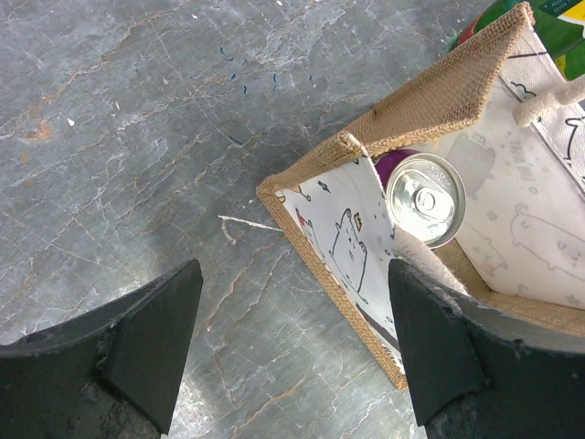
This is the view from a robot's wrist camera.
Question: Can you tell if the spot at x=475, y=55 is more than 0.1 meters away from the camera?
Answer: yes

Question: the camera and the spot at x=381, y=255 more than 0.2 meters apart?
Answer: no

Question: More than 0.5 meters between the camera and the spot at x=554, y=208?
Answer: no

